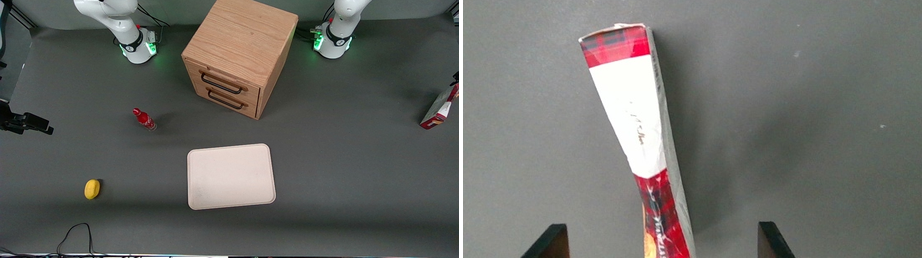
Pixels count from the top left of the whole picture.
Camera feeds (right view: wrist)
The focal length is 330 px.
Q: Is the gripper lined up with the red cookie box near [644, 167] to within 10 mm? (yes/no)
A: No
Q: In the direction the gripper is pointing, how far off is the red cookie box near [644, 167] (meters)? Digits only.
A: 0.040
